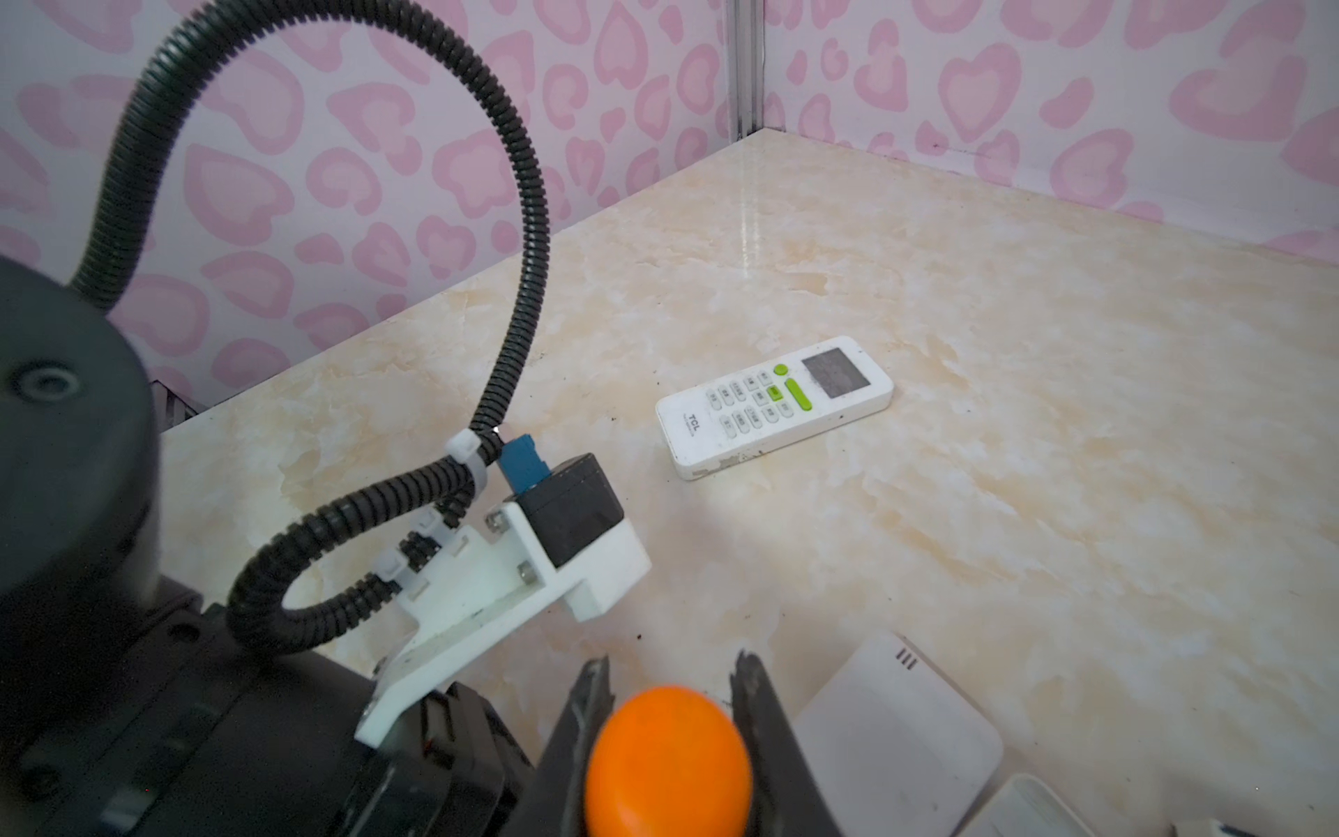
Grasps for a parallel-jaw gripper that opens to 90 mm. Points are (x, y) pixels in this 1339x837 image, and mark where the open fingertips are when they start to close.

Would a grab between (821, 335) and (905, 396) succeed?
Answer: No

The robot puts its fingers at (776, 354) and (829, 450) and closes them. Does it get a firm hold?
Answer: Yes

